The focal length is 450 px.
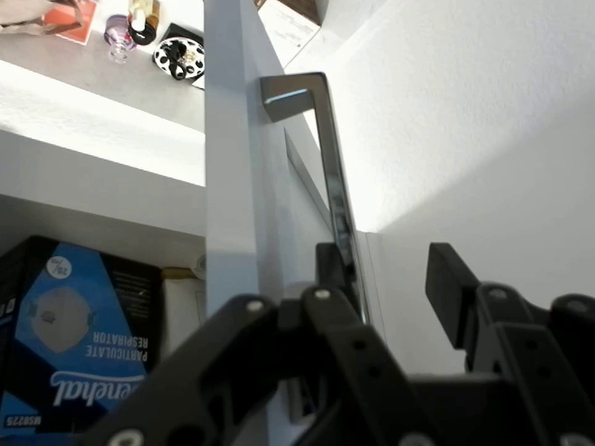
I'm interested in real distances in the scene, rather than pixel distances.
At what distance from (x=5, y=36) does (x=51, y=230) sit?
504mm

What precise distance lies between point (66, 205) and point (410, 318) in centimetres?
38.7

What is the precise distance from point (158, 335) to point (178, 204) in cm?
13.0

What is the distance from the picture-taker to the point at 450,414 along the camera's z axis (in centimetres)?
8.5

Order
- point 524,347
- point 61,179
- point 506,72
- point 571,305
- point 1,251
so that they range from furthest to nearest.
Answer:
point 506,72, point 1,251, point 61,179, point 571,305, point 524,347

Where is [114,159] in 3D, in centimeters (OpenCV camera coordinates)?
(-31.4, -10.9, 78.3)

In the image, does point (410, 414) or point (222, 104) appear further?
point (222, 104)

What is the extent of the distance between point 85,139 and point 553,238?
69.9cm

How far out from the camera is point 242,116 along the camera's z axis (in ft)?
0.620

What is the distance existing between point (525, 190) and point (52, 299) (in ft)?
1.506

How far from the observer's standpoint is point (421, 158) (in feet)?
1.908

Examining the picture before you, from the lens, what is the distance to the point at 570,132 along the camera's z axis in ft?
1.445

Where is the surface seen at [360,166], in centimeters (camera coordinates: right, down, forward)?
(9.3, -8.3, 67.0)

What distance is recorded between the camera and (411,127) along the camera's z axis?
605mm

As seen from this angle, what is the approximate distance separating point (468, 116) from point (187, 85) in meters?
0.612

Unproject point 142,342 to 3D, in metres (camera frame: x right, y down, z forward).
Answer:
(-0.144, 0.112, 0.426)

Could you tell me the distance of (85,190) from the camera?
37.1 centimetres

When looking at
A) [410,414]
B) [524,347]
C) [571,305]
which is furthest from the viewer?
[571,305]

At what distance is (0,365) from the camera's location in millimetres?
351

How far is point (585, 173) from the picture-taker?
42.3cm

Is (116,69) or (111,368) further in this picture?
(116,69)

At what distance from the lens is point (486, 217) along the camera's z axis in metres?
0.493

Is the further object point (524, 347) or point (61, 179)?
point (61, 179)
